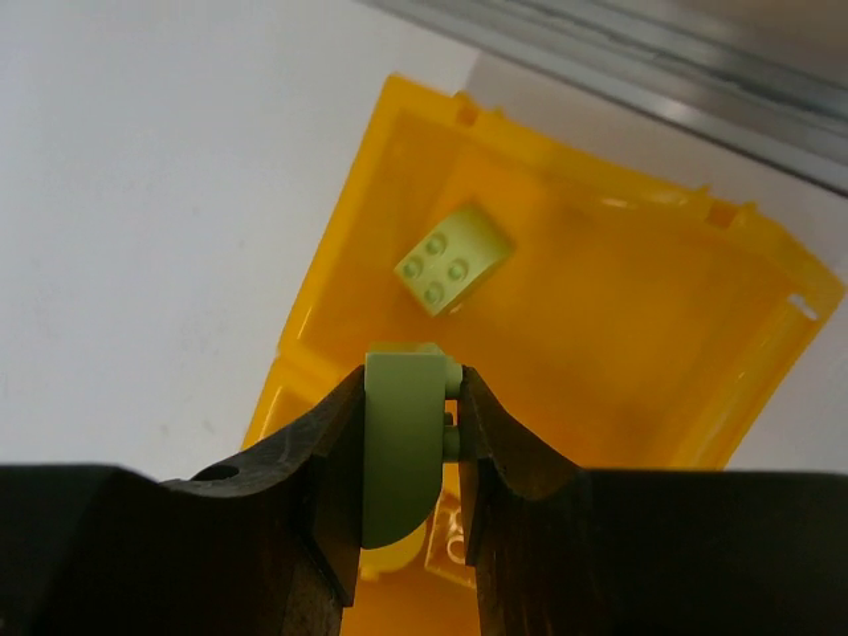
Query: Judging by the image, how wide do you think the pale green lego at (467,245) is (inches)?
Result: 1.3
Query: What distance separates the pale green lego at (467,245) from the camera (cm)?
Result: 24.1
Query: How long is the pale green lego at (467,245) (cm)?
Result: 5.1
